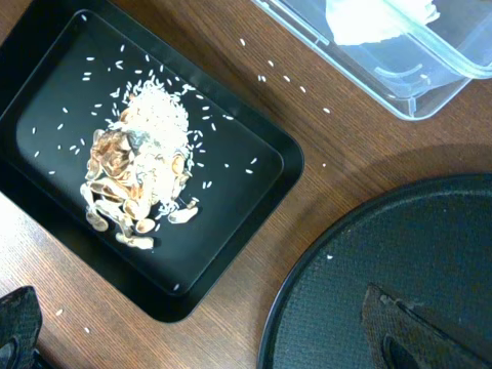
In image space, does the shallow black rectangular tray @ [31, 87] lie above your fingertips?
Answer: yes
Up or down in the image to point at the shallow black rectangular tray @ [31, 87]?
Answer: up
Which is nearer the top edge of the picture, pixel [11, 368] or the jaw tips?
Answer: the jaw tips
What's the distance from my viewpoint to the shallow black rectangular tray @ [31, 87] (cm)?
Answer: 32.5 centimetres
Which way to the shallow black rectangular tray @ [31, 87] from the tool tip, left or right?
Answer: left
